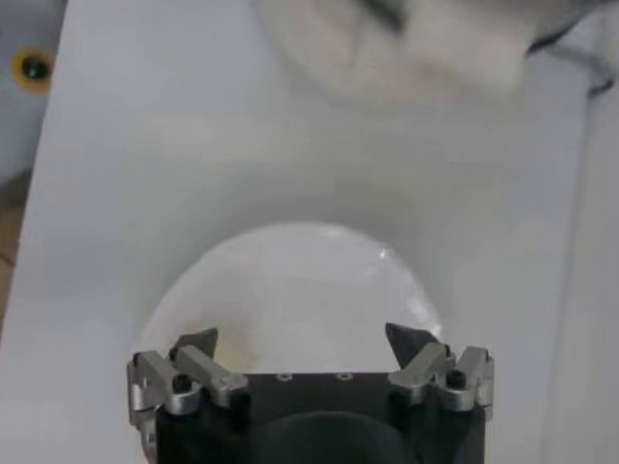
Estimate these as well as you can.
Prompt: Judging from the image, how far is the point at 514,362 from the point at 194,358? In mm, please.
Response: approx 453 mm

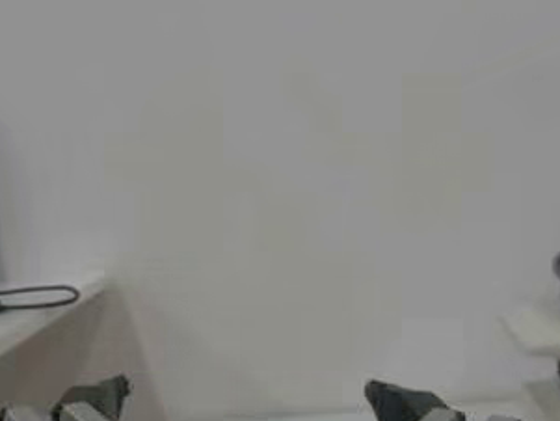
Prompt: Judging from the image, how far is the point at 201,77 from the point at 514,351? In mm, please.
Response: approx 481 mm

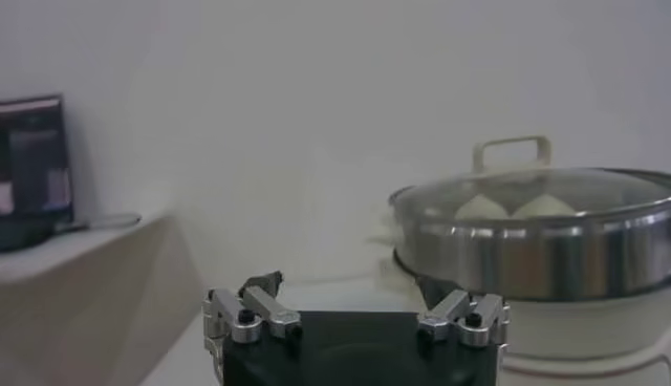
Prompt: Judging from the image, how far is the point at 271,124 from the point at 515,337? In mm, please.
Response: approx 578 mm

